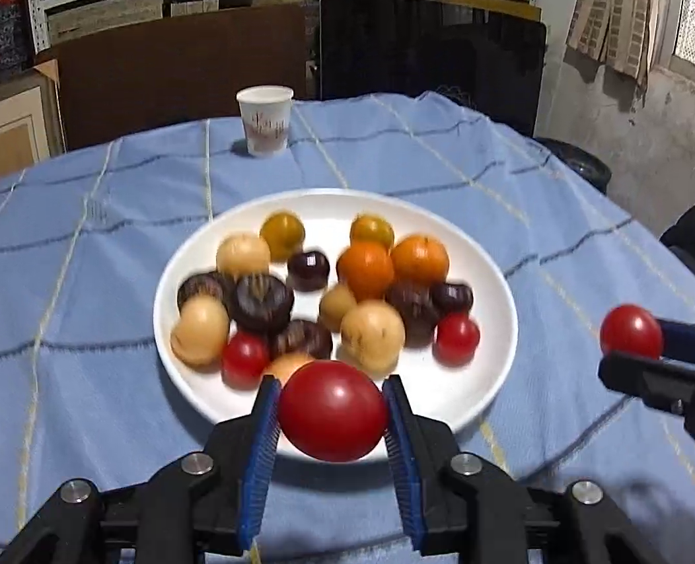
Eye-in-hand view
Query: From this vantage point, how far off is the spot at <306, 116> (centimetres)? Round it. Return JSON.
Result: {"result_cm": 62}
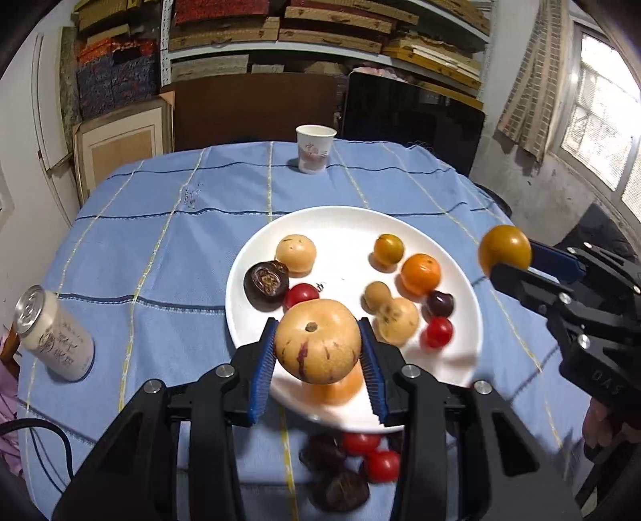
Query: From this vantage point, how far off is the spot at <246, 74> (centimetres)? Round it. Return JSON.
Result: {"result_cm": 89}
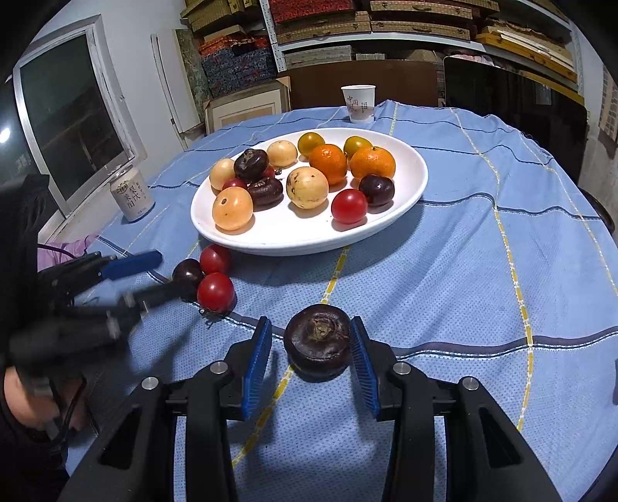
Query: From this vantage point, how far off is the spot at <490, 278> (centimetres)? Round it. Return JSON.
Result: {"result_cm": 15}
